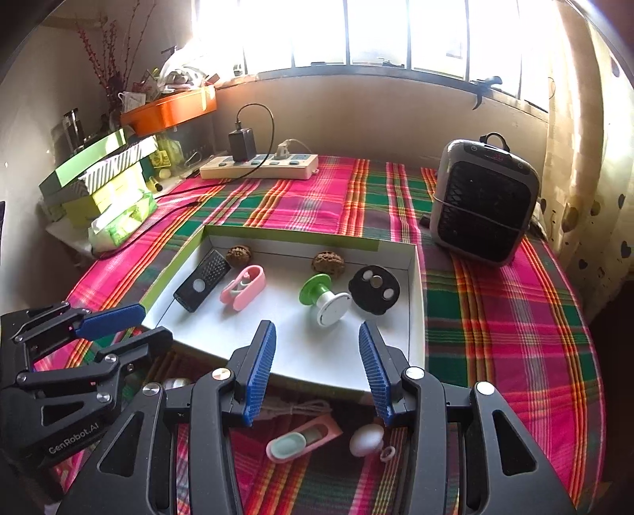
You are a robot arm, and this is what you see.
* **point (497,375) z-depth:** 5.9 inches
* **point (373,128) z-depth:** 19.6 inches
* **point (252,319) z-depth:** 8.3 inches
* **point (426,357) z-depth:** 6.9 inches
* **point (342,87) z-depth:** 17.7 inches
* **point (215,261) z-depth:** 9.3 inches
